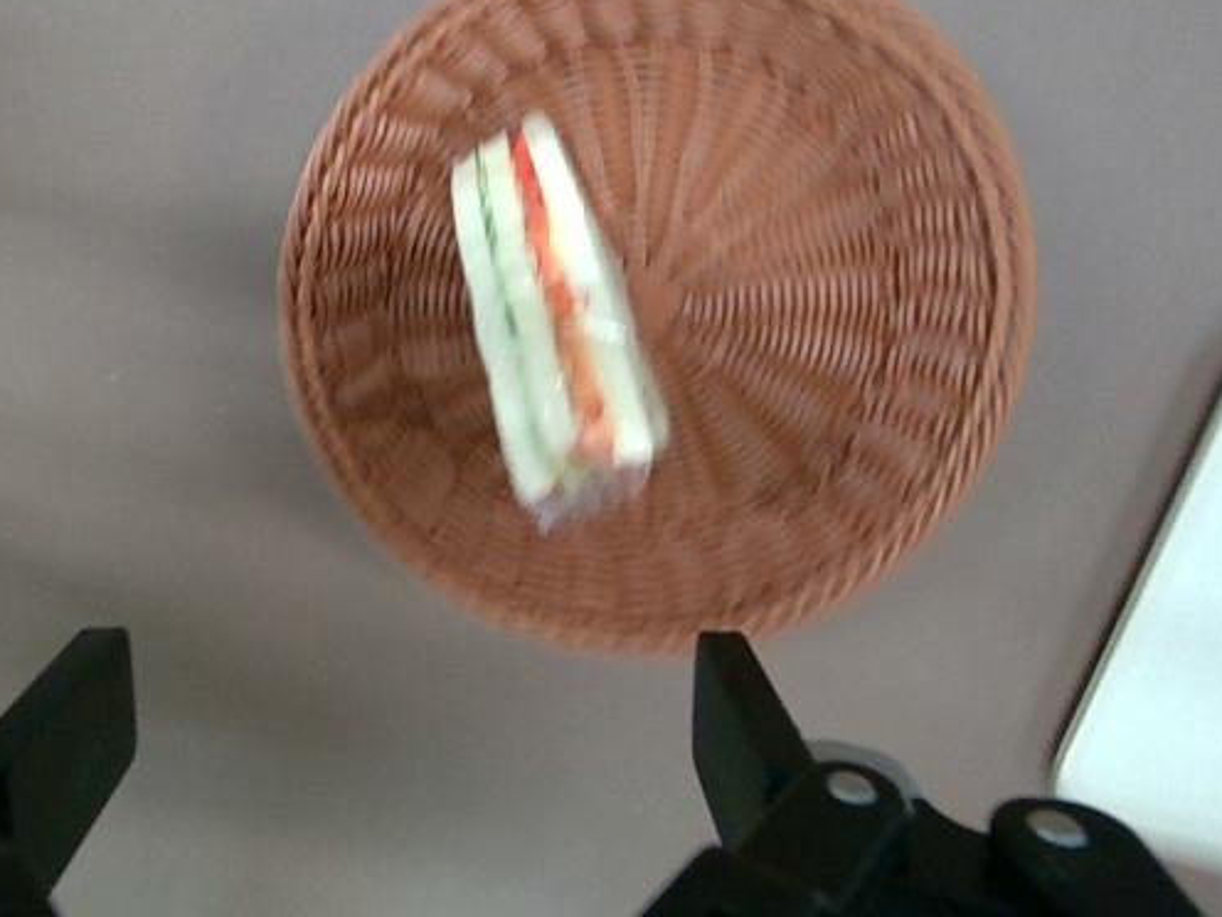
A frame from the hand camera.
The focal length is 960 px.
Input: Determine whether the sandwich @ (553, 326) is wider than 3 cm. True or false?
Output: true
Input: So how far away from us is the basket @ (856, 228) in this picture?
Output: approximately 40 cm
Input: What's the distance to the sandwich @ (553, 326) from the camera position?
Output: approximately 33 cm
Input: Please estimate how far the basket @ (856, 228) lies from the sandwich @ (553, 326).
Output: approximately 15 cm
